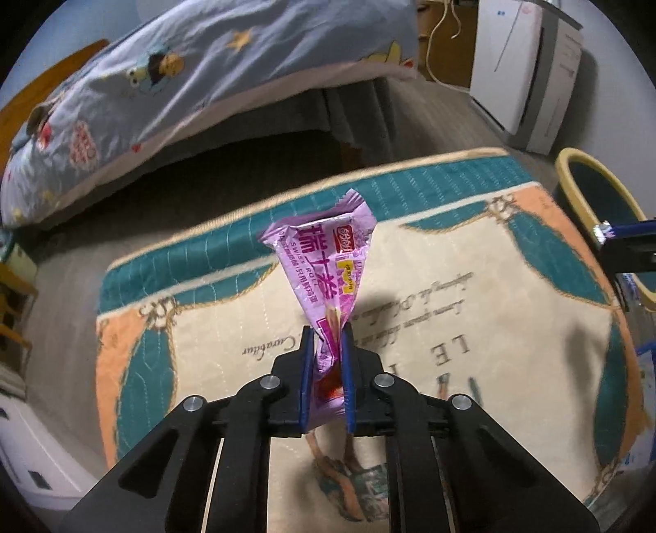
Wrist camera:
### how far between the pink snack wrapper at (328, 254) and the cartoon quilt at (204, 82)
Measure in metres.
I get 0.422 metres.

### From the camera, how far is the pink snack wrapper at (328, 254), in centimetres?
12.7 centimetres.

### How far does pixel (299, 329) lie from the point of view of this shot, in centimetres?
Maybe 16.3 centimetres.

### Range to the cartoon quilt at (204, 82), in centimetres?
I'd say 30.6 centimetres.

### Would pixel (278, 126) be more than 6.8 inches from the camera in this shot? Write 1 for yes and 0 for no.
1

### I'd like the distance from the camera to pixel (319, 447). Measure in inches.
Pixel (319, 447) sits about 4.9 inches away.

